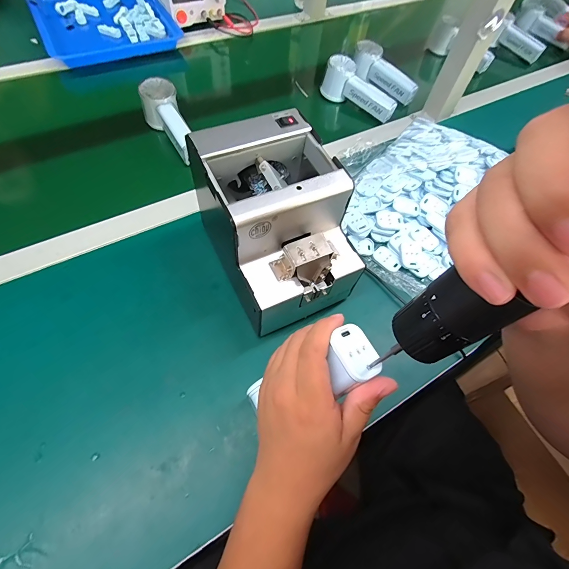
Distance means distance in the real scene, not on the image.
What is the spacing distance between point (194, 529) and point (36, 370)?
0.749 ft

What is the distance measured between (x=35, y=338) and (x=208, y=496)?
0.832 feet

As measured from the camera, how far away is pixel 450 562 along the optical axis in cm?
25.3

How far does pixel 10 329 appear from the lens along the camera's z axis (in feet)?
1.168

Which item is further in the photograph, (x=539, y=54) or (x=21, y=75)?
(x=539, y=54)

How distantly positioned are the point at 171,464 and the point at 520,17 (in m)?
1.239

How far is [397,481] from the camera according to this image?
0.459m

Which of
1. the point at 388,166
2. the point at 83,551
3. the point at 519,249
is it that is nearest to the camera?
the point at 519,249

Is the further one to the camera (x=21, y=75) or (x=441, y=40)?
(x=441, y=40)

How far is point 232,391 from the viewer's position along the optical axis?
33.4cm

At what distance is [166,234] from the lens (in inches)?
16.28

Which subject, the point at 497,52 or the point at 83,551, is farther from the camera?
the point at 497,52

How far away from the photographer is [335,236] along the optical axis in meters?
0.347

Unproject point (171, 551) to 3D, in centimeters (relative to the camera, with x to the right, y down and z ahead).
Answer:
(-9.5, 22.5, 26.8)

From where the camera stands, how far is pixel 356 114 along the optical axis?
631 mm

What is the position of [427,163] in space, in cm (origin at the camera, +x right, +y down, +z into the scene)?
(22.4, -19.0, 49.8)

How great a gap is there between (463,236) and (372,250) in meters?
0.319

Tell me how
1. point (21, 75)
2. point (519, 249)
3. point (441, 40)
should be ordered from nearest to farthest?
1. point (519, 249)
2. point (21, 75)
3. point (441, 40)

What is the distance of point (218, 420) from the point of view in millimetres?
321

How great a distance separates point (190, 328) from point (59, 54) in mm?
642

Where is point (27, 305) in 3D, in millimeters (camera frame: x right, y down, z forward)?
(-296, 24, 367)

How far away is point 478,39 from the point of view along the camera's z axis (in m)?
0.489

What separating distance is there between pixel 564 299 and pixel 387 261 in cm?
33.2
